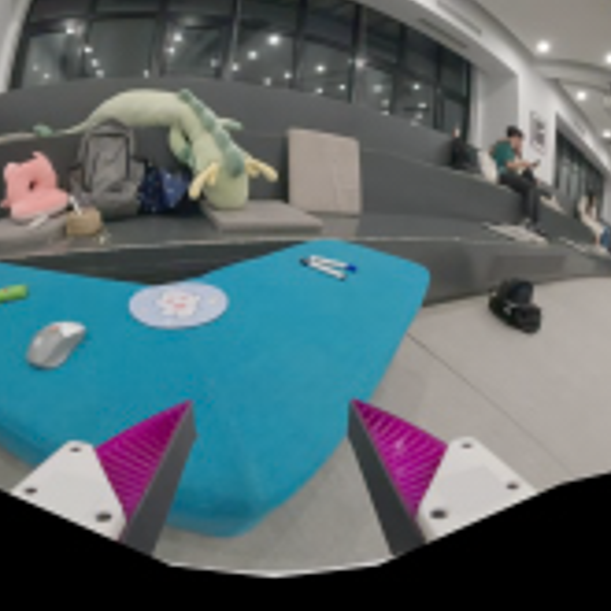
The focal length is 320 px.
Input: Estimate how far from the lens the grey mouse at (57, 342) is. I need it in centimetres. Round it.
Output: The grey mouse at (57, 342) sits about 38 centimetres away.
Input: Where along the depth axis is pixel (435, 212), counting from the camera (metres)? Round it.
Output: 2.39 metres, roughly.
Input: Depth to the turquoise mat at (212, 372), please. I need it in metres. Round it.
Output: That's 0.44 metres.
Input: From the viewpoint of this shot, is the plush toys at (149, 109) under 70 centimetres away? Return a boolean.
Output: False
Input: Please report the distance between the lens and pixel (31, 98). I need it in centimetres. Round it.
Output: Depth: 108 centimetres.
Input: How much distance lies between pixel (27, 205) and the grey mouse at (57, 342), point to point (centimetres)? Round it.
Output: Best guess: 98 centimetres.
